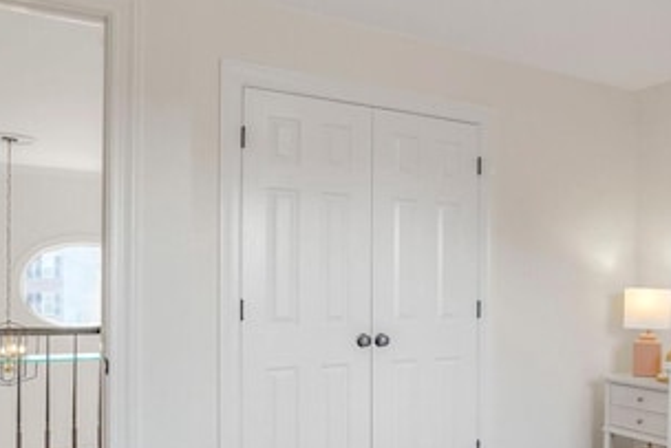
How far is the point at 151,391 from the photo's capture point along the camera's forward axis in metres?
2.32

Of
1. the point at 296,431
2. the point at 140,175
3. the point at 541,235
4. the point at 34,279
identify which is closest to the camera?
the point at 140,175

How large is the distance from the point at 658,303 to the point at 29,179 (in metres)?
5.97

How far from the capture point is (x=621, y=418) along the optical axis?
3440mm

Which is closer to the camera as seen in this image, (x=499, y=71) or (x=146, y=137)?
(x=146, y=137)

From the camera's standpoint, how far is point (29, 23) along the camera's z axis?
342 cm

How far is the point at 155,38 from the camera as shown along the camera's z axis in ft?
7.99

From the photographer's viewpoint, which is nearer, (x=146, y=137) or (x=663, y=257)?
(x=146, y=137)

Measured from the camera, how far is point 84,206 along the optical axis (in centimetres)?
745

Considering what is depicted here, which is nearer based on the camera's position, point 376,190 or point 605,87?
point 376,190

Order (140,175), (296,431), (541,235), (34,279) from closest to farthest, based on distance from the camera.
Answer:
(140,175)
(296,431)
(541,235)
(34,279)

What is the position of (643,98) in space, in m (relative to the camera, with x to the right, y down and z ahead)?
(1.83, -0.76, 3.99)

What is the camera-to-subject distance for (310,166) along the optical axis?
321 centimetres

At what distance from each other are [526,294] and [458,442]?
34.0 inches

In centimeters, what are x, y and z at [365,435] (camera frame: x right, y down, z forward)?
(14, 100, 323)

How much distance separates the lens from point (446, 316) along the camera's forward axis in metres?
3.44

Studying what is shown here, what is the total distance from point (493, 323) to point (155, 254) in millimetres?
1844

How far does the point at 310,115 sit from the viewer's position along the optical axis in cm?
323

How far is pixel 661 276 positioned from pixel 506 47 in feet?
5.15

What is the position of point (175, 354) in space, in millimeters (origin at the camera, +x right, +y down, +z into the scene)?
(-503, 429, 2367)

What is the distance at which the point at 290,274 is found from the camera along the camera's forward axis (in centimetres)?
315

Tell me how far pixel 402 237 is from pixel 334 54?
886 millimetres

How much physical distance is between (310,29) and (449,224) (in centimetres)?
110
